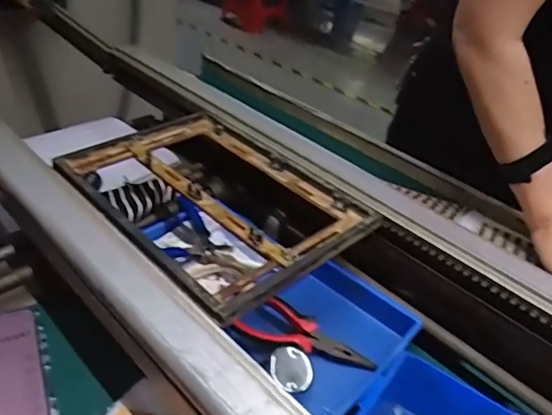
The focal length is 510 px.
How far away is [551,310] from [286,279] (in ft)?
0.768

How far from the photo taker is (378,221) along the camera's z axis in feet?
1.728

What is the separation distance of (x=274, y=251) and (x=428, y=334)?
7.46 inches

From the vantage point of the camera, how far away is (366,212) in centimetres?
54.0

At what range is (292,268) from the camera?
453 mm

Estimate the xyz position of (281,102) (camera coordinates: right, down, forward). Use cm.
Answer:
(1.0, -18.4, 88.9)

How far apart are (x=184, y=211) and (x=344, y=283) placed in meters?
0.218

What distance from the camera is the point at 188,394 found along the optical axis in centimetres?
35.6

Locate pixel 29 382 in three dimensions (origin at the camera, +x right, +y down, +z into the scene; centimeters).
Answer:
(-22.7, 16.1, 46.7)

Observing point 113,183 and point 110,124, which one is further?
point 110,124

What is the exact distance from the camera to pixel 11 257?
565 mm

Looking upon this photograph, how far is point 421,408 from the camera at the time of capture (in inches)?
18.70

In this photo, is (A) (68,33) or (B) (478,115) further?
(A) (68,33)

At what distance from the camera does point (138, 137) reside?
0.616m

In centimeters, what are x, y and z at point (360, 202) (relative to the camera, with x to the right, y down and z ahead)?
(9.1, -0.5, 54.3)

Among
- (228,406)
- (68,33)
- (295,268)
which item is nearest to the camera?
(228,406)

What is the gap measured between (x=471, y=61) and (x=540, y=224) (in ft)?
0.630

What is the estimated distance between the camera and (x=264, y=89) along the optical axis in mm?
904

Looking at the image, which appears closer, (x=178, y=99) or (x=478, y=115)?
(x=478, y=115)

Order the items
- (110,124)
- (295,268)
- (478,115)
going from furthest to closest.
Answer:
1. (110,124)
2. (478,115)
3. (295,268)

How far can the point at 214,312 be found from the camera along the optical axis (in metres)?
0.405

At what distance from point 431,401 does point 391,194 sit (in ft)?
0.977

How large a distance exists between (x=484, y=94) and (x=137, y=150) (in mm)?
396
